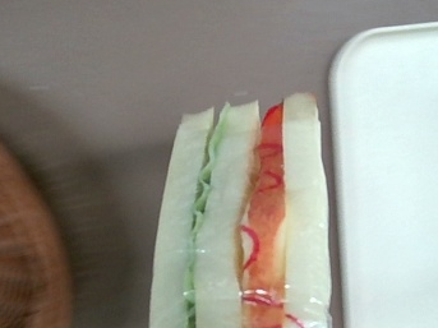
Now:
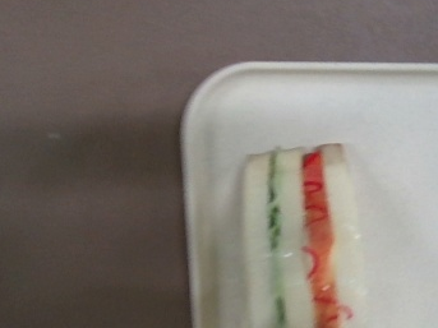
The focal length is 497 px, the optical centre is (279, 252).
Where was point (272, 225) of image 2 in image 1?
moved
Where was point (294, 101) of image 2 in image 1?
[402, 53]
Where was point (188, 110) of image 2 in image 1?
[331, 67]
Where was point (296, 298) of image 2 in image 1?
moved
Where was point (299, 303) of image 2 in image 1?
moved
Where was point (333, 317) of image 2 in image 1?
moved
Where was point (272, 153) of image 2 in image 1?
moved
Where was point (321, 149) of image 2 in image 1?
moved
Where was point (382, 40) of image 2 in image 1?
out of view
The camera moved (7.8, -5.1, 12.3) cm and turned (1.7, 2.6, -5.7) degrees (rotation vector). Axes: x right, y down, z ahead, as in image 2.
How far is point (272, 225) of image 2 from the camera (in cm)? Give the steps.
Same point in image 1: it moved, so can't triangulate
Depth by eye ≈ 19.6 cm
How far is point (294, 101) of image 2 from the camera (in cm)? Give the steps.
Same point in image 1: (402, 53)
Lens distortion: small
Corrected for the turn = (402, 53) rotated by (-1.7, -2.6, 5.7) degrees = (395, 84)
Parallax in x = 395 − 294 = 101 px
Pixels from centre = 395 − 279 = 116 px
Depth = (focal length × move right − pixels from centre × move ahead) / parallax = (497 × 7.8 − 116 × 12.3) / 101 = (3876.6 − 1426.8) / 101 = 2449.8 / 101 = 24.3 cm
